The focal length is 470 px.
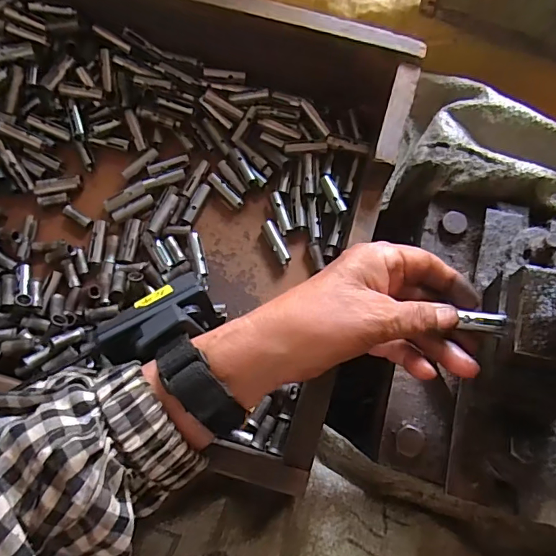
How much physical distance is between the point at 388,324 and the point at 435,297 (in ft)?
0.191

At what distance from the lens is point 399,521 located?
1.085 ft

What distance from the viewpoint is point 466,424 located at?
311 millimetres

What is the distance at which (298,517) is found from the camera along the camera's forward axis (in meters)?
0.334

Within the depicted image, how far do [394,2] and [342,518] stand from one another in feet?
1.640

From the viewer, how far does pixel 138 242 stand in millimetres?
390

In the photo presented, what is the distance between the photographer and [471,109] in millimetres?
384

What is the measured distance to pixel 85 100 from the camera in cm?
42.0

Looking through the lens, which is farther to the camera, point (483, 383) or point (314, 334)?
point (483, 383)

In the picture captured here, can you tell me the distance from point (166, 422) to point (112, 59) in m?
0.333

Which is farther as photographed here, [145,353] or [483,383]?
[483,383]

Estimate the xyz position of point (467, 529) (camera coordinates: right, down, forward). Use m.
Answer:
(0.134, 0.178, 0.334)

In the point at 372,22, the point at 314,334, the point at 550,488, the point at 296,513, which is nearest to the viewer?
the point at 314,334

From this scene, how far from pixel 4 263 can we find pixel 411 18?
46.6 centimetres

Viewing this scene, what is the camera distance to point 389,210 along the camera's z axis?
42.0cm

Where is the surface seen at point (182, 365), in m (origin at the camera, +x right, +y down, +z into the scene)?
(-0.050, 0.046, 0.246)

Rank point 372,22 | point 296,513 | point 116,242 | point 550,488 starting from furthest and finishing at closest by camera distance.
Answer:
1. point 372,22
2. point 116,242
3. point 296,513
4. point 550,488

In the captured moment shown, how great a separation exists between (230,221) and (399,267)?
6.95 inches

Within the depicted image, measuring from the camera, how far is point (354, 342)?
25.5 centimetres

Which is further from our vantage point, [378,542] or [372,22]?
[372,22]

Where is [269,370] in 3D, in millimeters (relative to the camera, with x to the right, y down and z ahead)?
(-5, 51, 258)

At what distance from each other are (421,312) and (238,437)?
0.548 feet

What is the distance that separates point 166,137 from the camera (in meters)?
0.419
